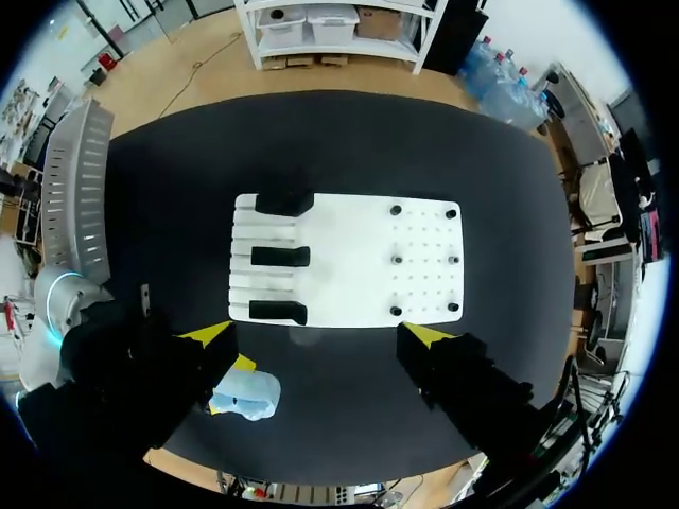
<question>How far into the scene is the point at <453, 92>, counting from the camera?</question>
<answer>Approx. 114.2 centimeters.</answer>
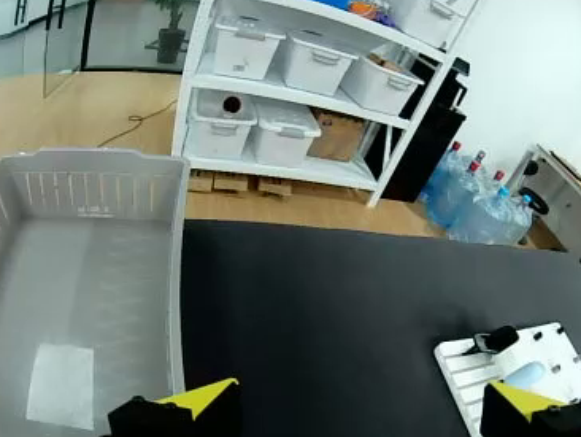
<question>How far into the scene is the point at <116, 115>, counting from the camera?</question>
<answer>Approx. 208.9 centimeters.</answer>
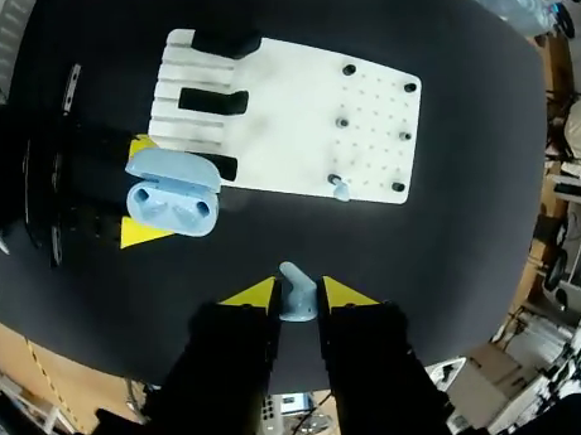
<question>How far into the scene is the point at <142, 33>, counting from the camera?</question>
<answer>Approx. 20.6 centimeters.</answer>
